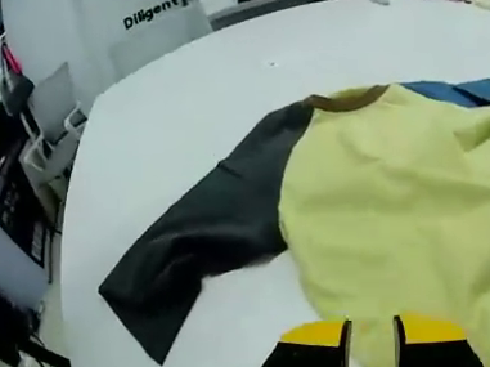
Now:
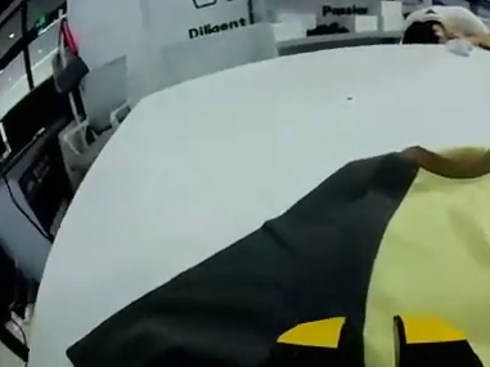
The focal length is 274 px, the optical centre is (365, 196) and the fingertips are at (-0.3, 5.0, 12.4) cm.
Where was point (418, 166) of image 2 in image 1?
[313, 108]
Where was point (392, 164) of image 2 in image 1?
[297, 109]
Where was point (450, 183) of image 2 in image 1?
[339, 115]
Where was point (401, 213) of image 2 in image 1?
[304, 139]
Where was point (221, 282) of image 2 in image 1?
[195, 204]
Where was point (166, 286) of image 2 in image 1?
[159, 220]
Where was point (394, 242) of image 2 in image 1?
[298, 157]
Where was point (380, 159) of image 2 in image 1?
[287, 107]
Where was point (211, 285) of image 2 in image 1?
[189, 208]
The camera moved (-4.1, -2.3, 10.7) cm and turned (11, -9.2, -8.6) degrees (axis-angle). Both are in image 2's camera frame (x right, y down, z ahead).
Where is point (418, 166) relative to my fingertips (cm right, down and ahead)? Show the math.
Match in image 1: (313, 108)
Lens distortion: small
Corrected for the turn = (313, 108) rotated by (-11, 9.2, 8.6) degrees = (368, 161)
Shift in x = 368 − 418 = -50 px
Pixels from centre = 368 − 365 = 3 px
Depth = (focal length × move right − pixels from centre × move ahead) / shift = (274 × (-4.1) − 3 × 10.7) / (-50) = (-1123.4 − 32.1) / (-50) = -1155.5 / (-50) = 23.1 cm
Right of the camera ≈ 4.6 cm
Down from the camera ≈ -2.5 cm
Offset = (right, down, depth) − fingertips = (4.6, -2.5, 23.1) − (-0.3, 5.0, 12.4) = (4.9, -7.5, 10.7) cm
Between the fingers? no
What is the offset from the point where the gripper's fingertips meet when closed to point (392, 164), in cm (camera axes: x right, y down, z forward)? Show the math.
Match in image 1: (297, 109)
Lens distortion: too large to triangulate
Depth by eye ≈ 22.6 cm
Right of the camera = (x − centre x) × depth / focal length = (392 − 365) × 22.6 / 274 = 2.2 cm
Down from the camera = (y − centre y) × depth / focal length = (164 − 196) × 22.6 / 274 = -2.6 cm
Offset = (right, down, depth) − fingertips = (2.2, -2.6, 22.6) − (-0.3, 5.0, 12.4) = (2.5, -7.6, 10.2) cm
Between the fingers? no
